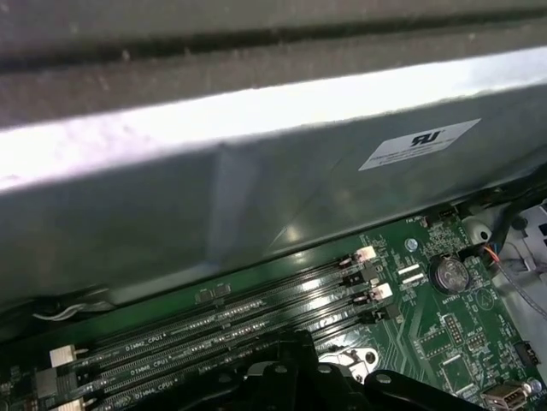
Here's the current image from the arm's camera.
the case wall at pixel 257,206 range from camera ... 10 cm
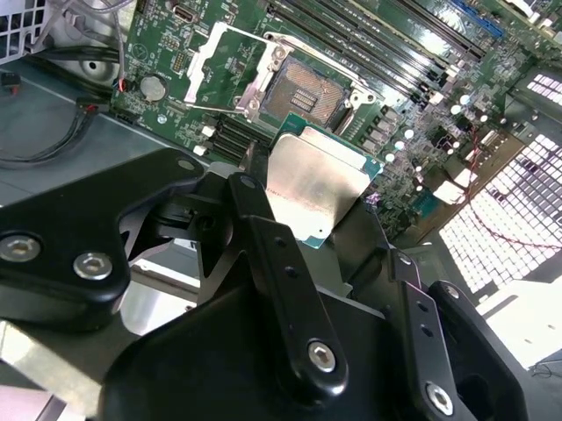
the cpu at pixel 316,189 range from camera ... 15 cm
